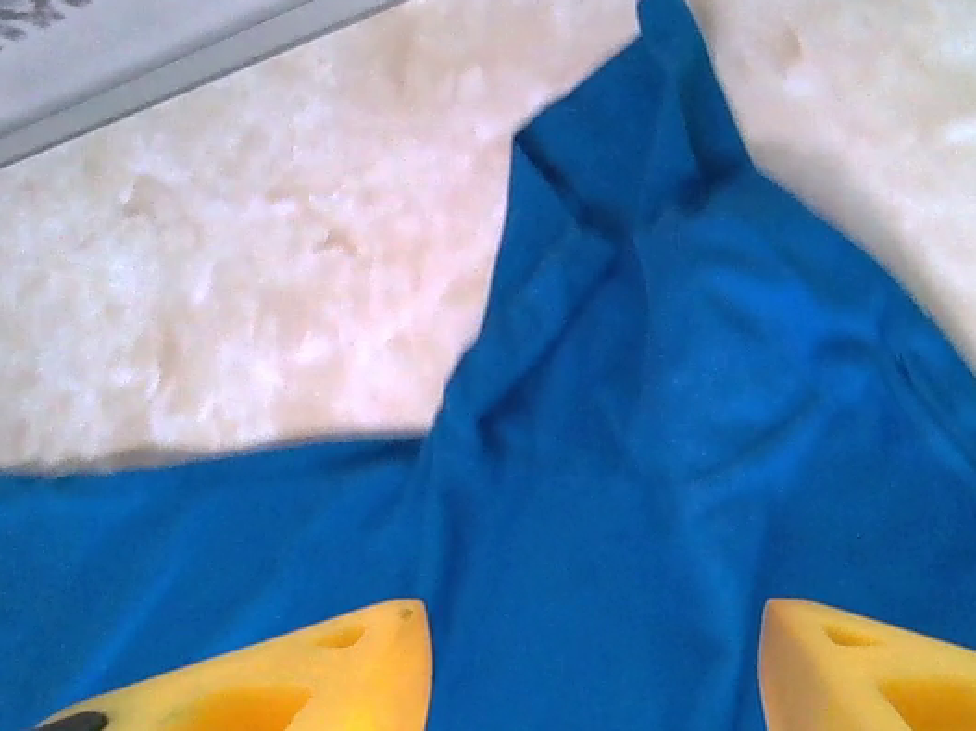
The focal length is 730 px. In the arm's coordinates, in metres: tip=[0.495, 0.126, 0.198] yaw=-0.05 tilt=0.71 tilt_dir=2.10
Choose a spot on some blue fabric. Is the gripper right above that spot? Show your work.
Blue fabric: at (704, 419)
Where the gripper would land: (805, 525)
Gap right in the image ~ -0.031 m
Gap up in the image ~ 0.037 m
Image right, in the arm's axes = (cos(yaw), sin(yaw)) = (cos(-0.05), sin(-0.05)) = (0.999, -0.050)
Image up, in the arm's axes = (-sin(yaw), cos(yaw)) = (0.050, 0.999)
Move = gap right * image right + gap up * image up = -0.031 * (0.999, -0.050) + 0.037 * (0.050, 0.999) = (-0.029, 0.039) m
New position = tip + move = (0.495, 0.126) + (-0.029, 0.039) = (0.466, 0.165) m
Length of the move = sqrt((-0.029)**2 + 0.039**2) = 0.049 m
Lined up (within 0.02 m)? 0.049 >= 0.02, so no
